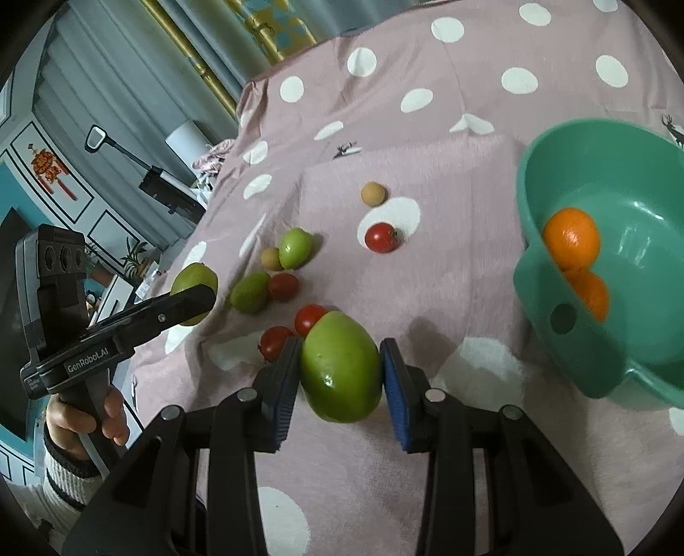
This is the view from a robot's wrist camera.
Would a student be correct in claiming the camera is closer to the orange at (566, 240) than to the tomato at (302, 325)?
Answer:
yes
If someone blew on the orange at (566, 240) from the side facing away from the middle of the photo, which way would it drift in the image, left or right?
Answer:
left
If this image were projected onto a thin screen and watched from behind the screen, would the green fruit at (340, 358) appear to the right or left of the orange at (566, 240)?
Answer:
right
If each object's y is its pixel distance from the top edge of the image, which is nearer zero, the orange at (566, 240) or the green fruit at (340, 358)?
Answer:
the orange
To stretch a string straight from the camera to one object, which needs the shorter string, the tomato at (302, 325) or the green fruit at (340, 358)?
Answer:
the green fruit
